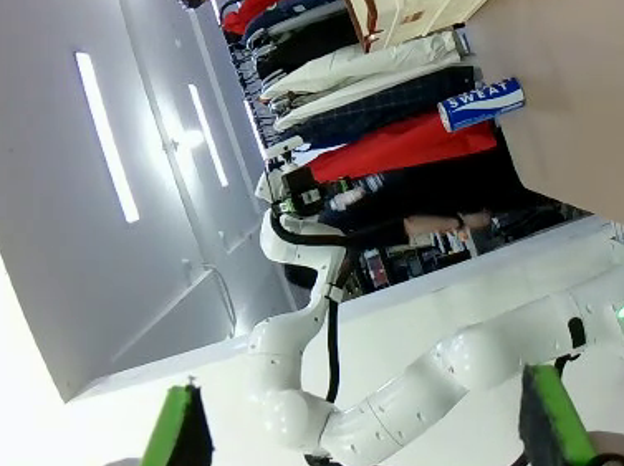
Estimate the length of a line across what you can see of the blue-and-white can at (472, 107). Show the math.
True size ≈ 13.9 cm
Opposite edges: (441, 118), (522, 90)
Apparent size = √((522 − 441)² + (118 − 90)²) = 86 px
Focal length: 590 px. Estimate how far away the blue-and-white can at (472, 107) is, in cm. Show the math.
Distance from the camera = focal length × true size ÷ apparent size = 590 × 13.9 ÷ 86 = 95.4 cm
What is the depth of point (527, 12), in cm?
75.6
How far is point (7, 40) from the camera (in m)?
2.45
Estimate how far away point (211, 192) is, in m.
5.43
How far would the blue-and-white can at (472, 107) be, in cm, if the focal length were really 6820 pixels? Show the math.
Distance from the camera = focal length × true size ÷ apparent size = 6820 × 13.9 ÷ 86 = 1102.3 cm
